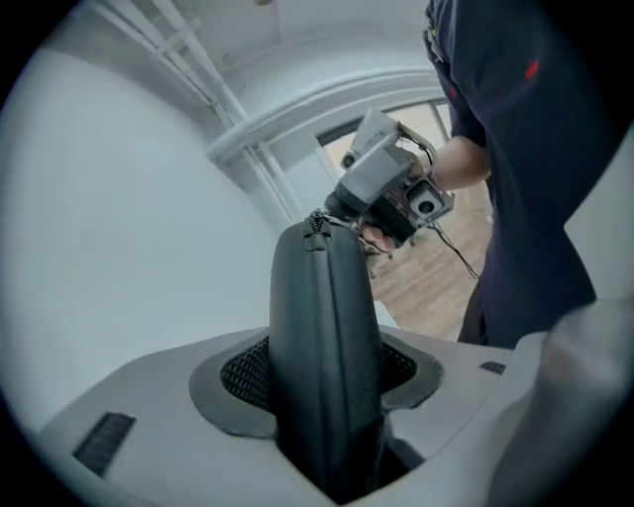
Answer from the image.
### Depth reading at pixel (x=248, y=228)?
1.38 meters

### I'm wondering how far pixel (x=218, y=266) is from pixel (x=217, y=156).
1.35 meters

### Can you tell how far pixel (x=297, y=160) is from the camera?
1.78 meters

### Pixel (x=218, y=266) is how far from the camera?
0.73 meters

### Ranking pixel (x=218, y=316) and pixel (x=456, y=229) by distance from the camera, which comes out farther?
pixel (x=456, y=229)

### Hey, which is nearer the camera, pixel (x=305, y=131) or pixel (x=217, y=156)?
pixel (x=217, y=156)

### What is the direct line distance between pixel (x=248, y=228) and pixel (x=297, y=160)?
1.13 meters

